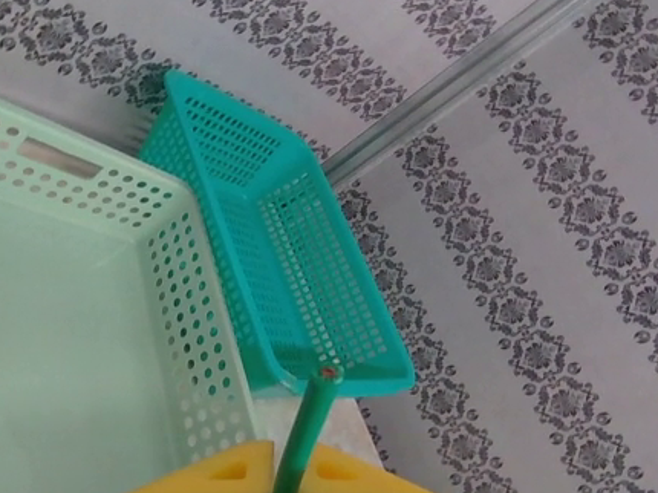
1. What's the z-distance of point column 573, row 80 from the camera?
~75.2 centimetres
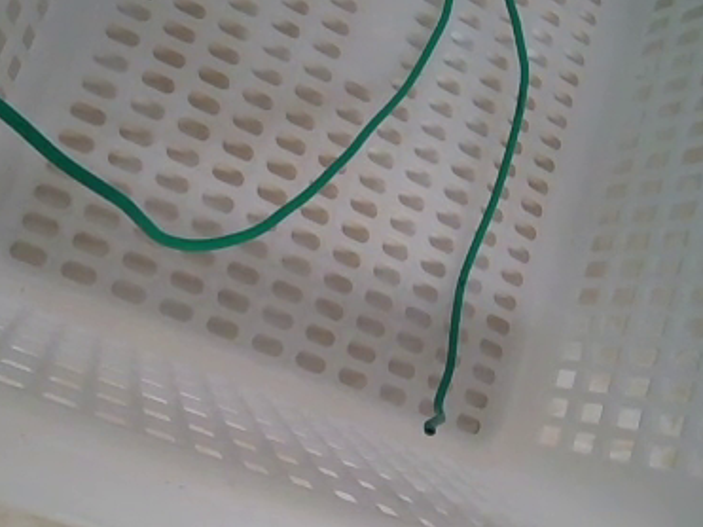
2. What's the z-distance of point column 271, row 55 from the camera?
~25.7 centimetres
